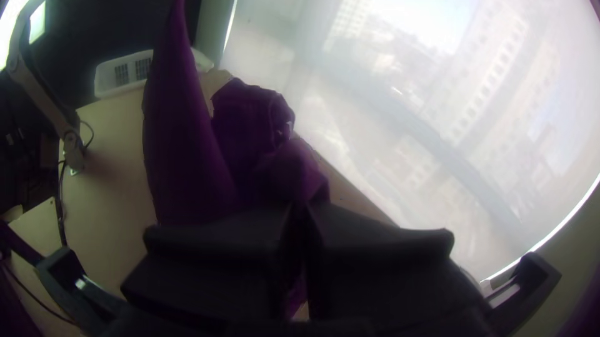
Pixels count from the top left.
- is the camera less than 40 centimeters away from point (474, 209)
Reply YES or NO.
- NO
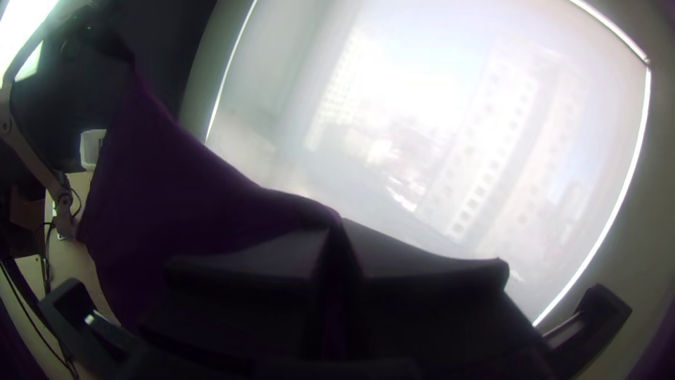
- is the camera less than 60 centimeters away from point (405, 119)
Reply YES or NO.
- NO
